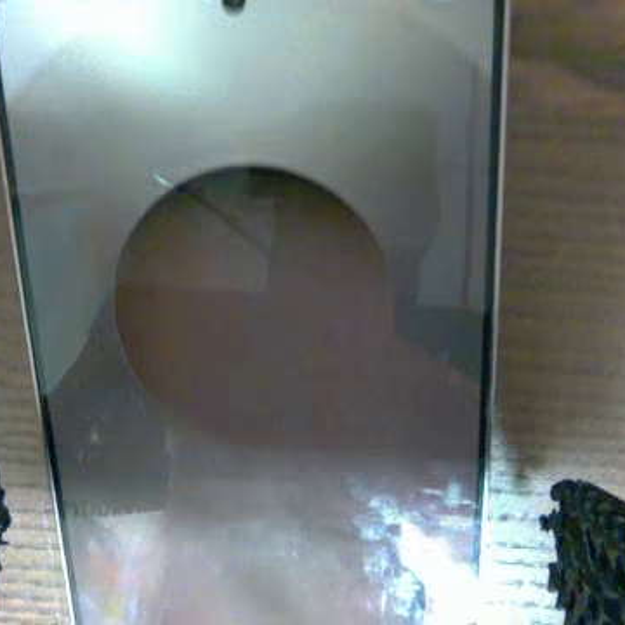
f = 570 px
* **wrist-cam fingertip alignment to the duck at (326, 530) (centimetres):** Can't see any duck.
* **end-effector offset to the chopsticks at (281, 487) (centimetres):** Not in frame.
